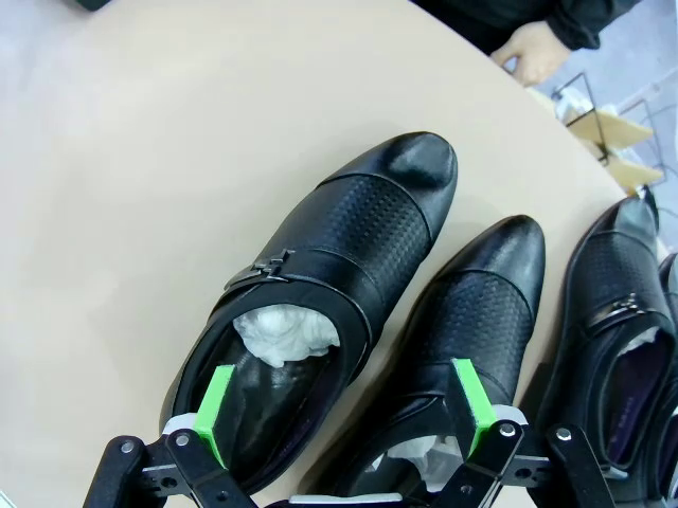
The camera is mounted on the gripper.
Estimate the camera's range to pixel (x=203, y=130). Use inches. It's about 10.4 inches away.
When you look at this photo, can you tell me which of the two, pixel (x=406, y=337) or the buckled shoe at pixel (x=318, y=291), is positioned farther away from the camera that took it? Pixel (x=406, y=337), it's more distant.
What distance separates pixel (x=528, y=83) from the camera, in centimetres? Pixel (x=528, y=83) sits about 46.7 centimetres away.
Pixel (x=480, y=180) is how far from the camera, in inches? It's roughly 11.5 inches from the lens.
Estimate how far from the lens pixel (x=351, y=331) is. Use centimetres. Pixel (x=351, y=331) sits about 17.4 centimetres away.
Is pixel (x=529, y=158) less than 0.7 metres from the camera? yes
